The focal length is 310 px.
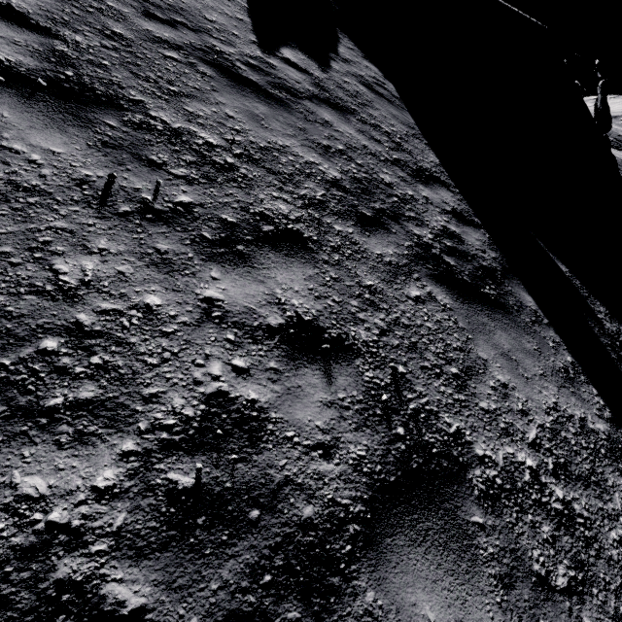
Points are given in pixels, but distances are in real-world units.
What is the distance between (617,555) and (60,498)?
147 inches

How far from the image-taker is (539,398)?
10.3 feet

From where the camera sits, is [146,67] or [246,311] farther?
[146,67]

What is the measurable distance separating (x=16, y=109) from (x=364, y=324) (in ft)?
10.2

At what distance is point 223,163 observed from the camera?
3055 mm

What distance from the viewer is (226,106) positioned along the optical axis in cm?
374

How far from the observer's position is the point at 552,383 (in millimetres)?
3404

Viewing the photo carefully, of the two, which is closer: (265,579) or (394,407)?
(265,579)

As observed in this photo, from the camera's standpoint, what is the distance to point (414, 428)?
7.35 feet

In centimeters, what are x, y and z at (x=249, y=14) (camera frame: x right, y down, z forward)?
(-126, -608, 637)

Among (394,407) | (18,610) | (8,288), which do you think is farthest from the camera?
(394,407)

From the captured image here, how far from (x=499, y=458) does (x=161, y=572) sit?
238cm

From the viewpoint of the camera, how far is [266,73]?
4.91 m

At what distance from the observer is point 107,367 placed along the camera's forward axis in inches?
63.1

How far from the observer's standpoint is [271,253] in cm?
263

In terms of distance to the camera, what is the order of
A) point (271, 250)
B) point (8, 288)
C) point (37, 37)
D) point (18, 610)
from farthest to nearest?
point (37, 37), point (271, 250), point (8, 288), point (18, 610)

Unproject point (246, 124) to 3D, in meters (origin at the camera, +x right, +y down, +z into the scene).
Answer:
(-0.77, -2.21, 3.70)

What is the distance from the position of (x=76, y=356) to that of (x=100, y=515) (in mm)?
751

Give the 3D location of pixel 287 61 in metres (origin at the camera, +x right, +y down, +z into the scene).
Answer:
(-0.43, -4.52, 5.64)

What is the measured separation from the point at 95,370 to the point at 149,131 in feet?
7.71

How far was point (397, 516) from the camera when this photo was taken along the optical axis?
5.98 ft

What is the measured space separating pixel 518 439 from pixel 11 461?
131 inches

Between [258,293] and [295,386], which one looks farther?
[258,293]
